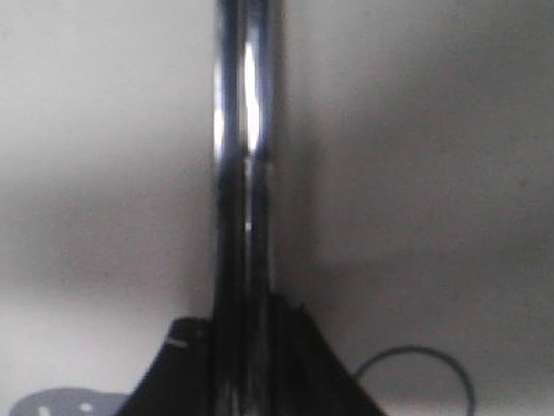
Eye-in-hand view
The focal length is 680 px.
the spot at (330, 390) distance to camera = 8.9 cm
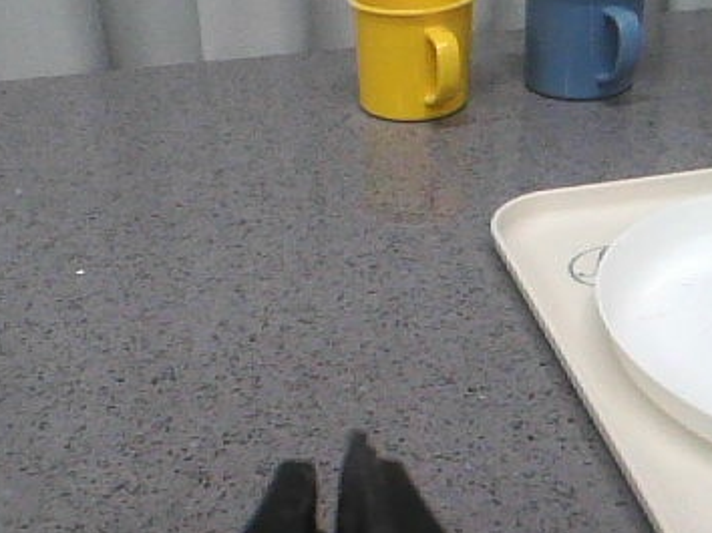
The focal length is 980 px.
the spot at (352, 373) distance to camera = 37.6 cm
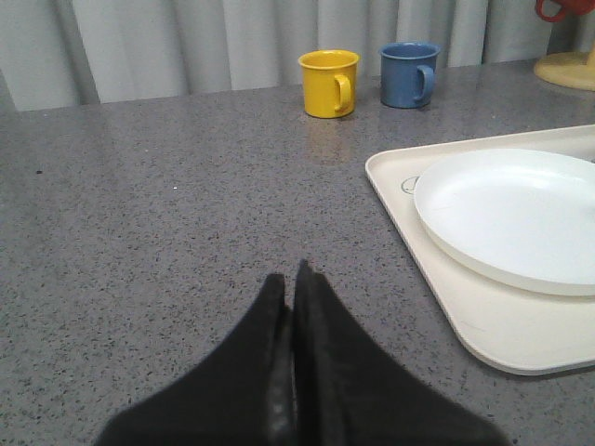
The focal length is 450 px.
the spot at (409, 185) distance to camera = 43.3 cm
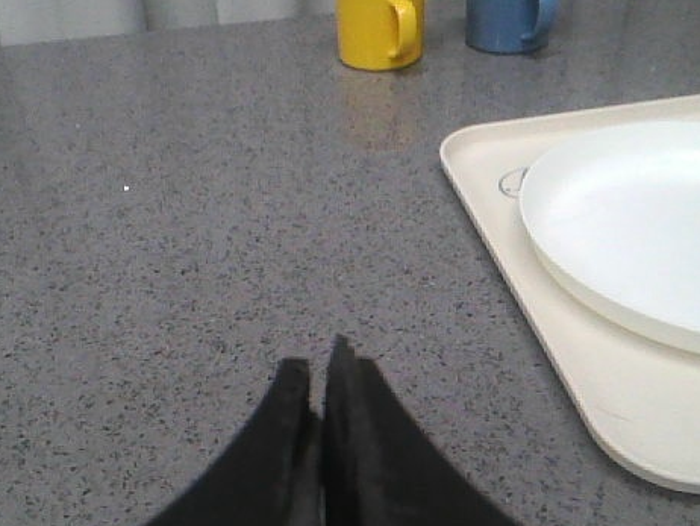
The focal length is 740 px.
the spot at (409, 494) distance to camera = 7.6 cm
